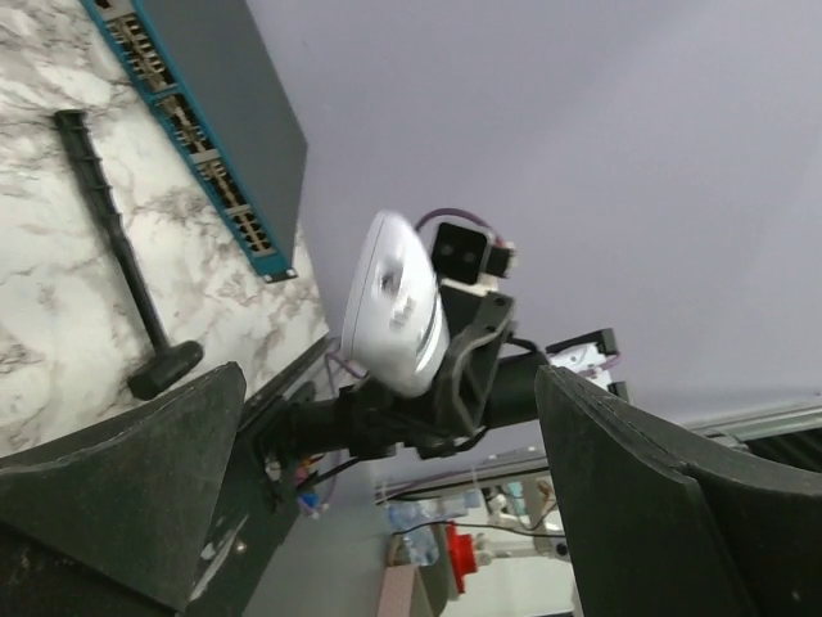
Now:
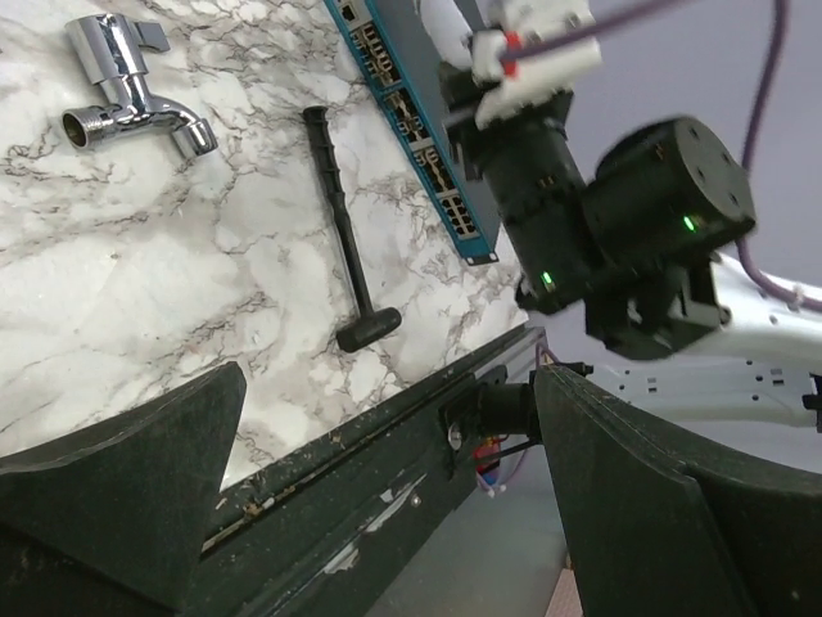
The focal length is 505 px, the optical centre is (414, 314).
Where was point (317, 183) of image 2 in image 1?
[82, 202]
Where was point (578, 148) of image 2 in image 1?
[361, 161]
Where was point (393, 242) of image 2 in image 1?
[183, 265]
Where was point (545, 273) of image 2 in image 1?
moved
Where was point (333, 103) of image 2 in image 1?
[92, 106]
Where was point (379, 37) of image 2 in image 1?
[146, 34]
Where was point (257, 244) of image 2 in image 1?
[6, 285]
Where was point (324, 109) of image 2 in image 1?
[82, 114]
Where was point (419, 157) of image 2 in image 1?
[203, 170]
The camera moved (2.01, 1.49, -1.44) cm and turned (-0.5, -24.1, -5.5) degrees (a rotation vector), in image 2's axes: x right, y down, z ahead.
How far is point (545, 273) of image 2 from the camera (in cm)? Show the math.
Match in image 1: it moved, so can't triangulate
Depth ~ 30.2 cm
